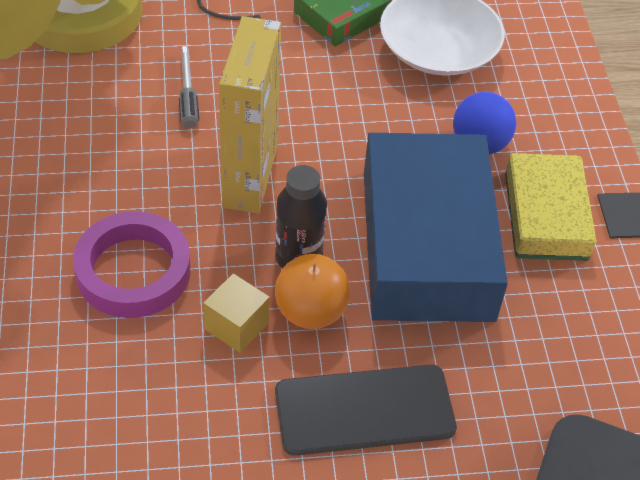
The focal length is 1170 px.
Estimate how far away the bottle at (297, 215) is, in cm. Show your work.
Physical span ≈ 4.4 cm
Opposite edges: (276, 215), (325, 217)
Span in pixels = √((325 − 276)² + (217 − 215)²) = 49 px
Depth = focal length × physical span ÷ span in pixels = 1170 × 4.4 ÷ 49 = 105.1 cm
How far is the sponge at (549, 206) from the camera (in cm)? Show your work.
Physical span ≈ 7.7 cm
Opposite edges: (510, 211), (589, 202)
Span in pixels = √((589 − 510)² + (211 − 202)²) = 80 px
Depth = focal length × physical span ÷ span in pixels = 1170 × 7.7 ÷ 80 = 112.6 cm
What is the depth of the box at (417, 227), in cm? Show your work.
Physical span ≈ 12.1 cm
Opposite edges: (367, 230), (498, 223)
Span in pixels = √((498 − 367)² + (230 − 223)²) = 131 px
Depth = focal length × physical span ÷ span in pixels = 1170 × 12.1 ÷ 131 = 108.1 cm
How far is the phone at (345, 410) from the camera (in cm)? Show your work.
Physical span ≈ 15.0 cm
Opposite edges: (279, 418), (450, 400)
Span in pixels = √((450 − 279)² + (418 − 400)²) = 172 px
Depth = focal length × physical span ÷ span in pixels = 1170 × 15.0 ÷ 172 = 102.0 cm
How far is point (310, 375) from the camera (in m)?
1.038
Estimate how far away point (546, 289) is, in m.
1.111
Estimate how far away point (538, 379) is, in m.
1.047
